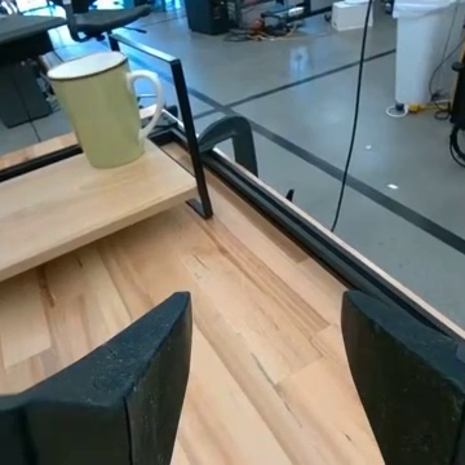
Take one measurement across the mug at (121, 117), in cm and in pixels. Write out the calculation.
Physical size ≈ 12.7 cm
Edges: (91, 55), (140, 154)
Apparent size = √((140 - 91)² + (154 - 55)²) = 110 px
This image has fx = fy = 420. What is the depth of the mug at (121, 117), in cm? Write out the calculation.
Depth = focal length × physical size / apparent size = 420 × 12.7 / 110 = 48.5 cm
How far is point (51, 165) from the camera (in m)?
0.55
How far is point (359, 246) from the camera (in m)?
1.62
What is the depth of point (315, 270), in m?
0.41
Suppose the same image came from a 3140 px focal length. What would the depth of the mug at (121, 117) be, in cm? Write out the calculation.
Depth = focal length × physical size / apparent size = 3140 × 12.7 / 110 = 362.5 cm
